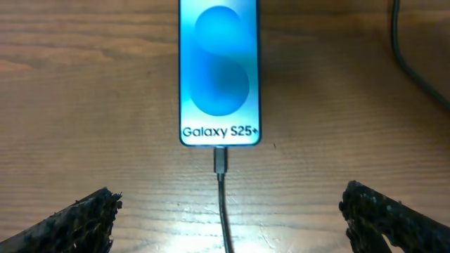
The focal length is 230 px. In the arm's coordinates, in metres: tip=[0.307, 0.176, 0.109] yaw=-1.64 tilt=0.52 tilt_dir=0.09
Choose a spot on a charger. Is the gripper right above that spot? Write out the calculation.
Charger: pixel (221, 161)
Going straight down, the gripper lands at: (235, 173)
Gap right in the image ≈ -0.012 m
Gap up in the image ≈ 0.011 m
Image right, in the arm's axes = (cos(yaw), sin(yaw)) = (cos(-1.64), sin(-1.64)) = (-0.069, -0.998)
Image up, in the arm's axes = (-sin(yaw), cos(yaw)) = (0.998, -0.069)
Move = gap right × image right + gap up × image up = -0.012 × (-0.069, -0.998) + 0.011 × (0.998, -0.069) = (0.012, 0.011) m
Target = tip + move = (0.307, 0.176) + (0.012, 0.011) = (0.319, 0.187) m
Distance to move = √(0.012² + 0.011²) = 0.016 m
Lined up (within 0.02 m)? 0.016 < 0.02, so yes
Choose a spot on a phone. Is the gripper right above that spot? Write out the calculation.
Phone: pixel (219, 70)
Going straight down, the gripper lands at: (235, 173)
Gap right in the image ≈ -0.013 m
Gap up in the image ≈ 0.094 m
Image right, in the arm's axes = (cos(yaw), sin(yaw)) = (cos(-1.64), sin(-1.64)) = (-0.069, -0.998)
Image up, in the arm's axes = (-sin(yaw), cos(yaw)) = (0.998, -0.069)
Move = gap right × image right + gap up × image up = -0.013 × (-0.069, -0.998) + 0.094 × (0.998, -0.069) = (0.095, 0.006) m
Target = tip + move = (0.307, 0.176) + (0.095, 0.006) = (0.402, 0.182) m
Distance to move = √(0.095² + 0.006²) = 0.095 m
Lined up (within 0.02 m)? 0.095 ≥ 0.02, so no
